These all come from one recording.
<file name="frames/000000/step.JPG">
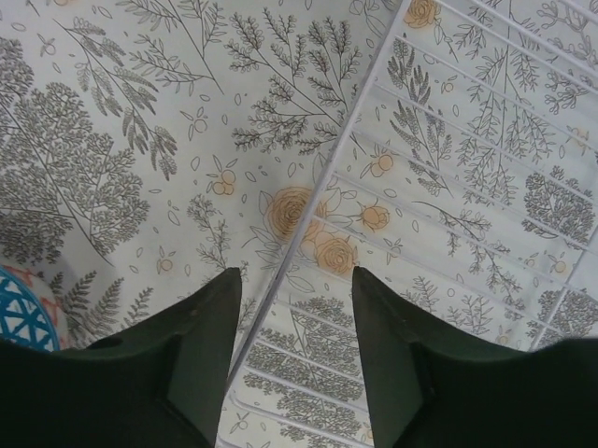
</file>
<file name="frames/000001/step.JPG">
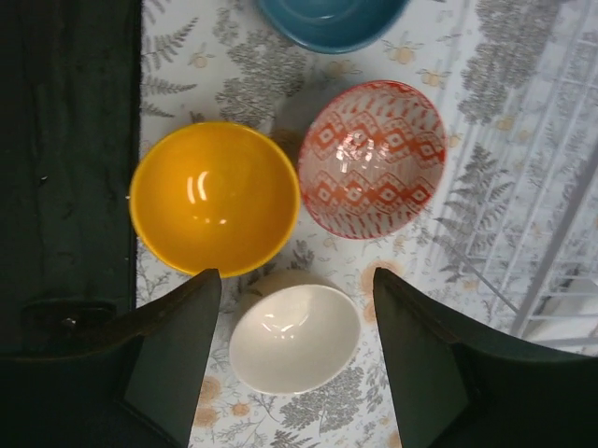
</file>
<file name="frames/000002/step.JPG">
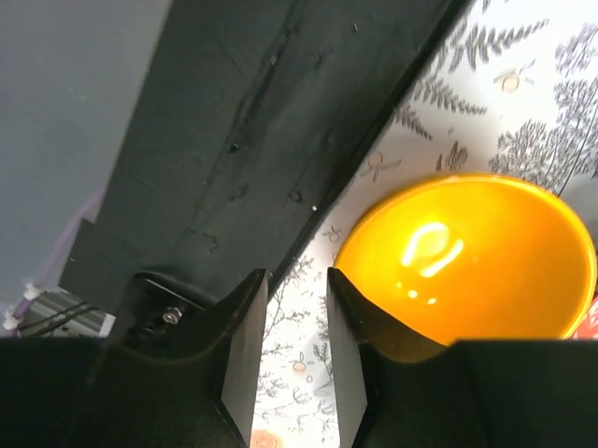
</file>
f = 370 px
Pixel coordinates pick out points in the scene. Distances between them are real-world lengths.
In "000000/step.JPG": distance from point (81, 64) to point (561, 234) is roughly 0.355 m
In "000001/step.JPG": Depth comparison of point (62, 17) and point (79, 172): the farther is point (79, 172).
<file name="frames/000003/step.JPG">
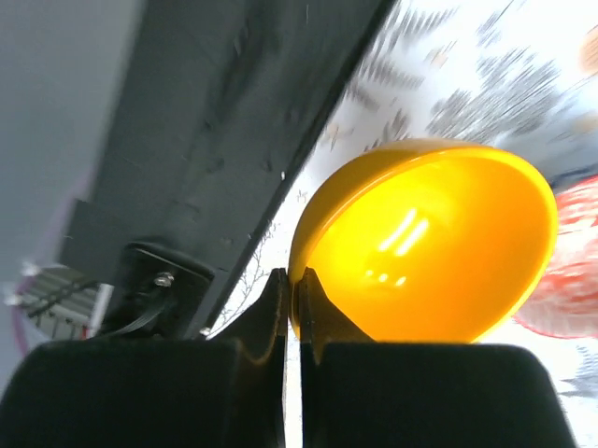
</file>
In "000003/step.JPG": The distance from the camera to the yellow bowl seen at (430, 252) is 0.185 m.
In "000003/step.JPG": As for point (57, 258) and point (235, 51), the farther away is point (57, 258).
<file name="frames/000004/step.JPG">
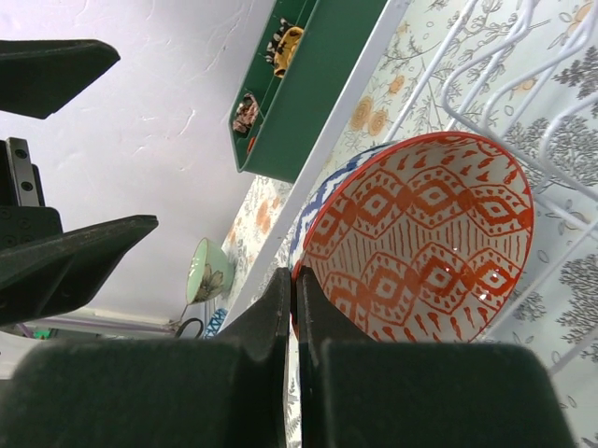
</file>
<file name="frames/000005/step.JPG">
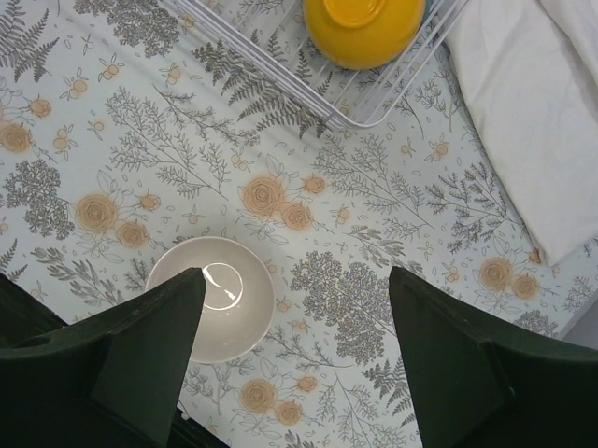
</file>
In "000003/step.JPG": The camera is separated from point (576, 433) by 0.376 m.
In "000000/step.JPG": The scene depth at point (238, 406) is 0.267 m.
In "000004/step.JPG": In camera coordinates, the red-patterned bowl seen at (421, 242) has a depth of 0.190 m.
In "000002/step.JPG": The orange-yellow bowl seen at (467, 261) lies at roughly 0.194 m from the camera.
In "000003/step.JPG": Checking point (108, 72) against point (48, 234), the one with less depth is point (108, 72).
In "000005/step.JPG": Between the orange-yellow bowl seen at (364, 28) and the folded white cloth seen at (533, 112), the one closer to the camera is the orange-yellow bowl.
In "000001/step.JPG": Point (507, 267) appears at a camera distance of 0.431 m.
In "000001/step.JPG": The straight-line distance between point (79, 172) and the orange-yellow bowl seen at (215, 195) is 0.100 m.
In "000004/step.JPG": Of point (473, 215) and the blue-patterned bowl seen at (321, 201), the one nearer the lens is the blue-patterned bowl seen at (321, 201).
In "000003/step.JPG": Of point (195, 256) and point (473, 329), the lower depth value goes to point (473, 329).
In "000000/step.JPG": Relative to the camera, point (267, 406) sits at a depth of 0.270 m.
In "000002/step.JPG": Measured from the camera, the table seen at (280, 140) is 0.201 m away.
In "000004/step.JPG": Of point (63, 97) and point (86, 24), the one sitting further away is point (86, 24).
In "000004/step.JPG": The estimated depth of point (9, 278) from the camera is 0.145 m.
